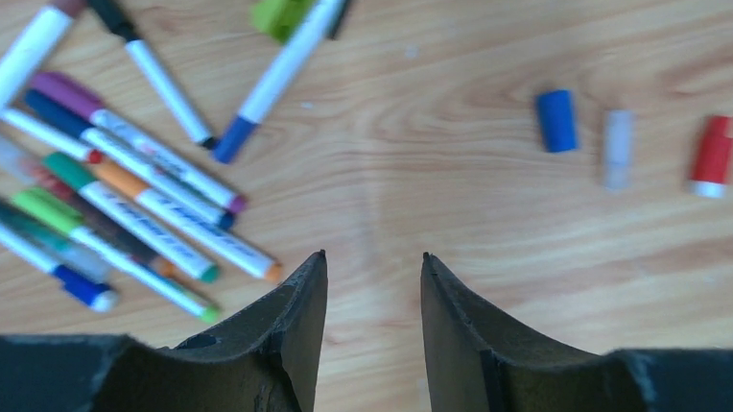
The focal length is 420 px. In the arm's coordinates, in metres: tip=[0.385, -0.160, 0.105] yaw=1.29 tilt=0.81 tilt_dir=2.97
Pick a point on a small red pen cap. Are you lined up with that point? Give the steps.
Small red pen cap: pixel (717, 145)
Going straight down, the gripper lands at: (392, 231)
Gap right in the picture ≈ 0.164 m
Gap up in the picture ≈ 0.049 m
Picture right, in the arm's axes = (cos(yaw), sin(yaw)) = (cos(1.29), sin(1.29)) = (0.277, 0.961)
Picture up, in the arm's axes = (-sin(yaw), cos(yaw)) = (-0.961, 0.277)
Move = gap right · picture right + gap up · picture up = 0.164 · (0.277, 0.961) + 0.049 · (-0.961, 0.277) = (-0.002, 0.171) m
Target = tip + move = (0.385, -0.160) + (-0.002, 0.171) = (0.383, 0.011) m
Distance to move = √((-0.002)² + 0.171²) = 0.171 m
Lined up (within 0.02 m)? 0.171 ≥ 0.02, so no
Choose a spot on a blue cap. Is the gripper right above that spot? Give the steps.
Blue cap: pixel (553, 102)
Going straight down, the gripper lands at: (392, 231)
Gap right in the picture ≈ 0.081 m
Gap up in the picture ≈ 0.069 m
Picture right, in the arm's axes = (cos(yaw), sin(yaw)) = (cos(1.29), sin(1.29)) = (0.277, 0.961)
Picture up, in the arm's axes = (-sin(yaw), cos(yaw)) = (-0.961, 0.277)
Move = gap right · picture right + gap up · picture up = 0.081 · (0.277, 0.961) + 0.069 · (-0.961, 0.277) = (-0.044, 0.097) m
Target = tip + move = (0.385, -0.160) + (-0.044, 0.097) = (0.341, -0.063) m
Distance to move = √((-0.044)² + 0.097²) = 0.107 m
Lined up (within 0.02 m)? 0.107 ≥ 0.02, so no
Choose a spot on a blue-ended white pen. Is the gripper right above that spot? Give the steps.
Blue-ended white pen: pixel (294, 57)
Going straight down, the gripper lands at: (392, 231)
Gap right in the picture ≈ -0.054 m
Gap up in the picture ≈ 0.095 m
Picture right, in the arm's axes = (cos(yaw), sin(yaw)) = (cos(1.29), sin(1.29)) = (0.277, 0.961)
Picture up, in the arm's axes = (-sin(yaw), cos(yaw)) = (-0.961, 0.277)
Move = gap right · picture right + gap up · picture up = -0.054 · (0.277, 0.961) + 0.095 · (-0.961, 0.277) = (-0.106, -0.026) m
Target = tip + move = (0.385, -0.160) + (-0.106, -0.026) = (0.279, -0.186) m
Distance to move = √((-0.106)² + (-0.026)²) = 0.109 m
Lined up (within 0.02 m)? 0.109 ≥ 0.02, so no
